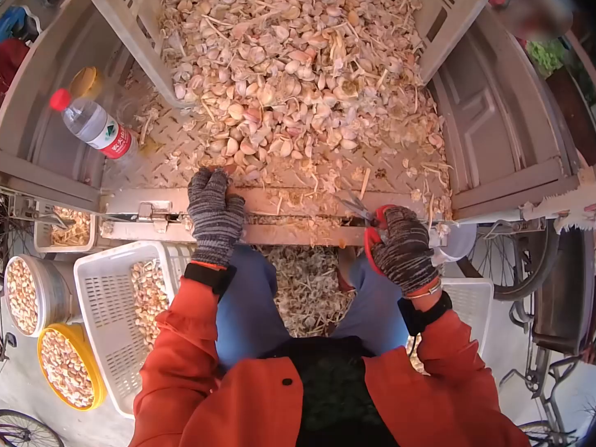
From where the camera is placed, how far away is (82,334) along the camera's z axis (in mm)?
519

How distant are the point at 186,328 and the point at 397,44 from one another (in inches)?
23.45

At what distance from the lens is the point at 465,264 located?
907 millimetres

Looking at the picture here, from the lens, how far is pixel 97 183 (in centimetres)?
39.4

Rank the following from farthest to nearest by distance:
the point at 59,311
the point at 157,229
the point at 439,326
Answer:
1. the point at 59,311
2. the point at 157,229
3. the point at 439,326

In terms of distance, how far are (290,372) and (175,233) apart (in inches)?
12.18

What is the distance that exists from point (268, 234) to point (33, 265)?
0.838 metres

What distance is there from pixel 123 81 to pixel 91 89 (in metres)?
0.218

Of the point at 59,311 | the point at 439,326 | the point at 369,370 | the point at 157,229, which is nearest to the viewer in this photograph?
the point at 369,370

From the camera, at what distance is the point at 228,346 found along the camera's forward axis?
40.4 cm

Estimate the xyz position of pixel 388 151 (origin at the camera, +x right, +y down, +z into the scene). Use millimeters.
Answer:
(181, -140, 457)

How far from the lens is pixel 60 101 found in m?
0.195

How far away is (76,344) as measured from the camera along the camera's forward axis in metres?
0.479

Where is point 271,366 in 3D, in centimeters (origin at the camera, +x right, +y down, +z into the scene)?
(-2.8, 17.9, 27.8)

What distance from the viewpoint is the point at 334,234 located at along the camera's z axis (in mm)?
436

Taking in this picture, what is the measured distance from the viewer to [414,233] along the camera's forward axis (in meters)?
0.332

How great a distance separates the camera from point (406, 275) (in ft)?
1.071

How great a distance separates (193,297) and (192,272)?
0.142 ft

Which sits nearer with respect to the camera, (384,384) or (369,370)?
(384,384)

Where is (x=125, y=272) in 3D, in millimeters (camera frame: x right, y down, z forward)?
(-645, 186, 771)

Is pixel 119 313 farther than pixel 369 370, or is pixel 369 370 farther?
pixel 119 313

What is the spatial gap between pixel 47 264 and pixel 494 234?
4.234 ft

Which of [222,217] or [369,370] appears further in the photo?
[222,217]
